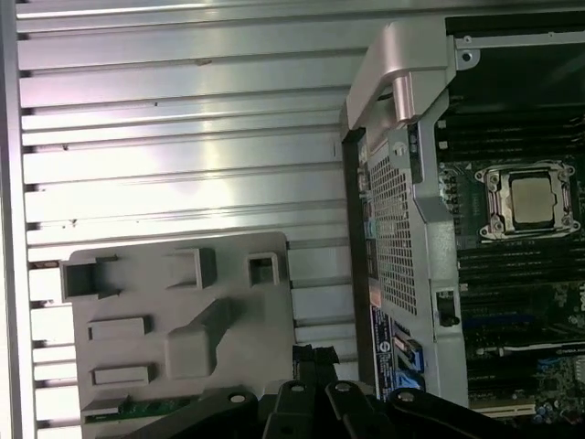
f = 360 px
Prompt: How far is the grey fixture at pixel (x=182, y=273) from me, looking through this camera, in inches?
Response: 14.1 in

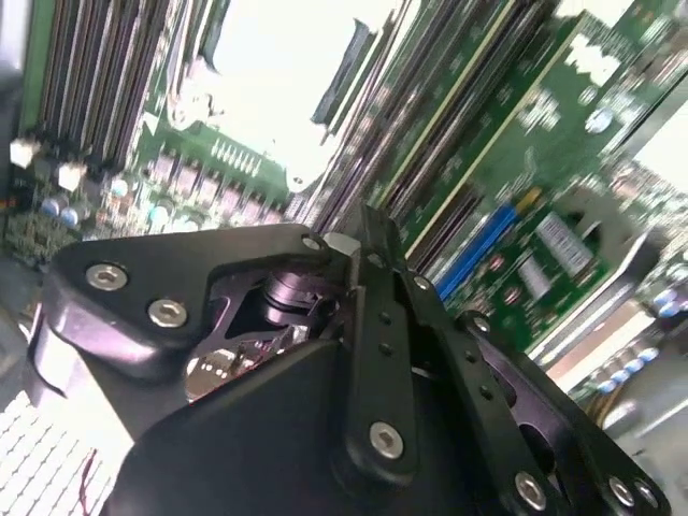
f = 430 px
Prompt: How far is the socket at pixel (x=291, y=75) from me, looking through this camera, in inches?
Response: 6.3 in

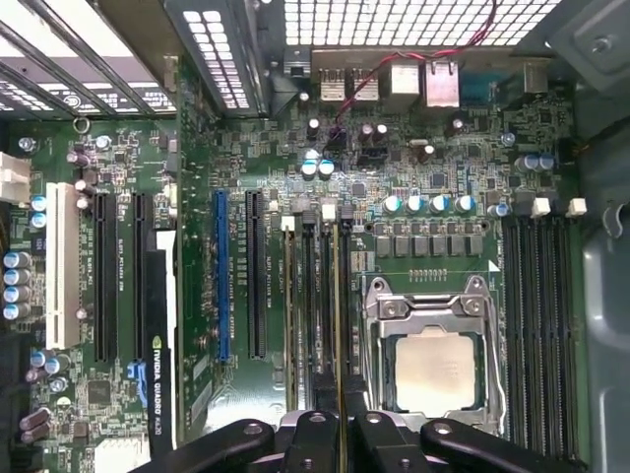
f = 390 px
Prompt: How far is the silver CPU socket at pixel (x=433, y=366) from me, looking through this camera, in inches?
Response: 8.3 in

